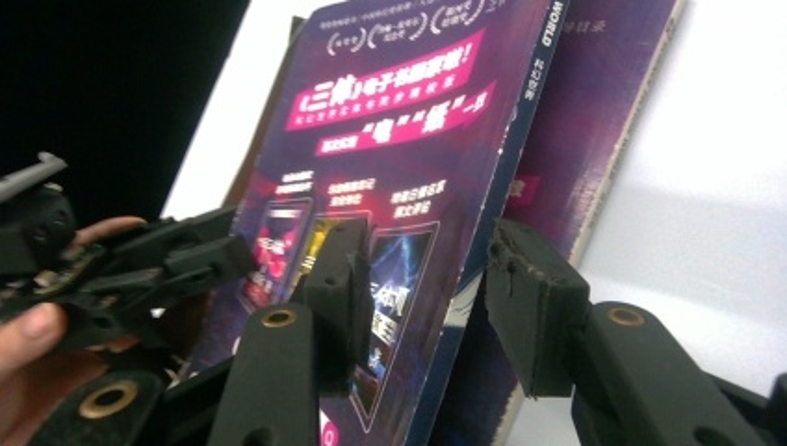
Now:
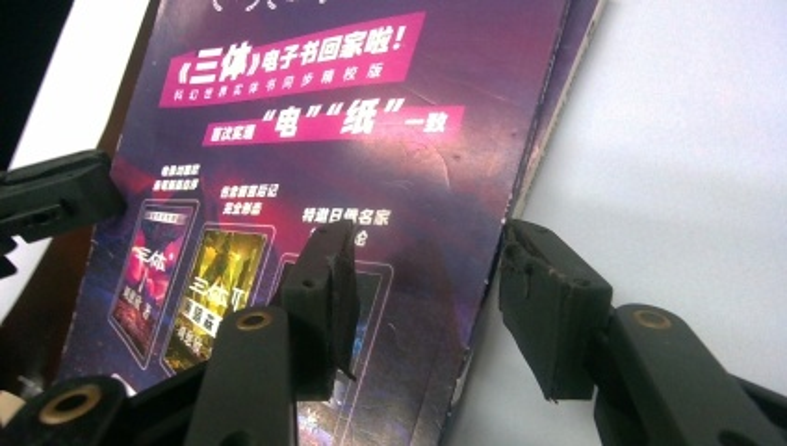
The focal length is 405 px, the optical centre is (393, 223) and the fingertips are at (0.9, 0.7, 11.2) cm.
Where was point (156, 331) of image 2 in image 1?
[275, 301]
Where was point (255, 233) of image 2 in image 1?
[355, 217]
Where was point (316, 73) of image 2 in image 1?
[406, 91]
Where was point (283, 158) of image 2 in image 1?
[378, 158]
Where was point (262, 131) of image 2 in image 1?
[363, 140]
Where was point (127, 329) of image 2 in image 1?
[252, 302]
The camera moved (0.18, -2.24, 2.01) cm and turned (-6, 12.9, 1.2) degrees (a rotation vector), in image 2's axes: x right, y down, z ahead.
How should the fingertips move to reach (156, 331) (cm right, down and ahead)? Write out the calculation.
In image 1: (275, 301)
Lens distortion: small
With the camera's turn undone = (275, 301) rotated by (6, -12.9, -1.2) degrees = (171, 267)
Disparity in y = 267 − 331 = -64 px
Pixels from centre = 267 − 223 = 44 px
Depth = (focal length × move down − pixels from centre × move ahead) ÷ disparity = (405 × (-2.24) − 44 × 2.01) ÷ (-64) = (-907.2 − 88.44) ÷ (-64) = -995.64 ÷ (-64) = 15.6 cm
Right of the camera = (x − centre x) × depth ÷ focal length = (156 − 393) × 15.6 ÷ 405 = -9.1 cm
Down from the camera = (y − centre y) × depth ÷ focal length = (331 − 223) × 15.6 ÷ 405 = 4.2 cm
From the fingertips = (right, down, depth) − fingertips = (-9.1, 4.2, 15.6) − (0.9, 0.7, 11.2) = (-10.0, 3.5, 4.4) cm
Between the fingers? no
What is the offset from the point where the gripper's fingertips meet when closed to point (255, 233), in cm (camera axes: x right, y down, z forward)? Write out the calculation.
In image 1: (355, 217)
Lens distortion: small
With the camera's turn undone = (355, 217) rotated by (6, -12.9, -1.2) degrees = (258, 175)
Disparity in y = 175 − 233 = -58 px
Pixels from centre = 175 − 223 = -48 px
Depth = (focal length × move down − pixels from centre × move ahead) ÷ disparity = (405 × (-2.24) − (-48) × 2.01) ÷ (-58) = (-907.2 − (-96.48)) ÷ (-58) = -810.72 ÷ (-58) = 14.0 cm
Right of the camera = (x − centre x) × depth ÷ focal length = (255 − 393) × 14.0 ÷ 405 = -4.8 cm
Down from the camera = (y − centre y) × depth ÷ focal length = (233 − 223) × 14.0 ÷ 405 = 0.3 cm
From the fingertips = (right, down, depth) − fingertips = (-4.8, 0.3, 14.0) − (0.9, 0.7, 11.2) = (-5.7, -0.4, 2.8) cm
Between the fingers? no
